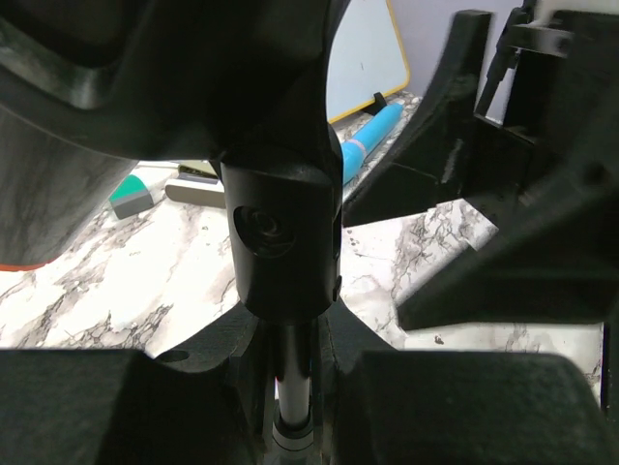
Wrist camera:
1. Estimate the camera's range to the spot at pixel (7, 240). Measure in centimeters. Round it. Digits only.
8
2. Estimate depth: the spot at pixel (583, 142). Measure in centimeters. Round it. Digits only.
12
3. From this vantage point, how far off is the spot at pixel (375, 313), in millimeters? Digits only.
372
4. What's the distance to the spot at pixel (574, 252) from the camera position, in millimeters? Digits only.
132
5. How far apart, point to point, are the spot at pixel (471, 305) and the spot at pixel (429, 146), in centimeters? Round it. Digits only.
9
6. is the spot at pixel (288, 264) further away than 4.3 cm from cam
yes
